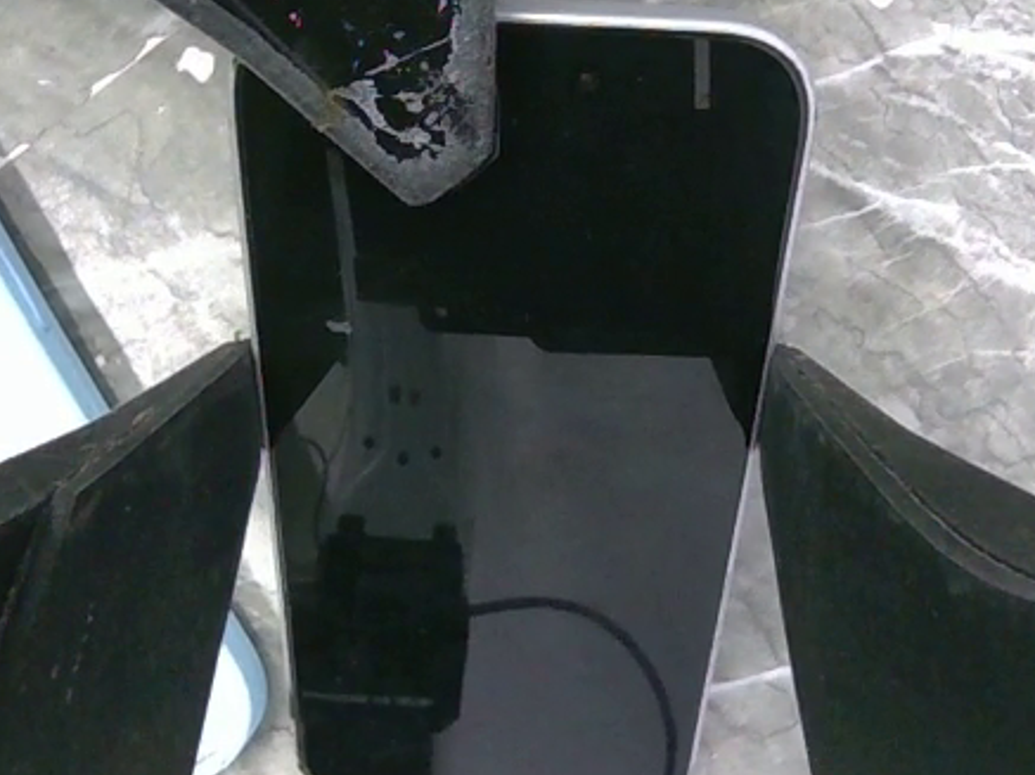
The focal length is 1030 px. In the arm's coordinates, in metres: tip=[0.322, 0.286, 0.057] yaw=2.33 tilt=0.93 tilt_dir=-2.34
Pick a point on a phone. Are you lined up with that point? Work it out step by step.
Phone: at (512, 335)
Where the gripper would land if it went straight down: (509, 370)
Offset right in the image ≈ 0.002 m
Offset up in the image ≈ 0.005 m
Image right, in the arm's axes = (cos(yaw), sin(yaw)) = (cos(2.33), sin(2.33)) = (-0.688, 0.725)
Image up, in the arm's axes = (-sin(yaw), cos(yaw)) = (-0.725, -0.688)
Move = offset right * image right + offset up * image up = 0.002 * (-0.688, 0.725) + 0.005 * (-0.725, -0.688) = (-0.005, -0.002) m
Target = tip + move = (0.322, 0.286) + (-0.005, -0.002) = (0.317, 0.284) m
Distance to move = sqrt((-0.005)^2 + (-0.002)^2) = 0.005 m
Lined up (within 0.02 m)? 0.005 < 0.02, so yes
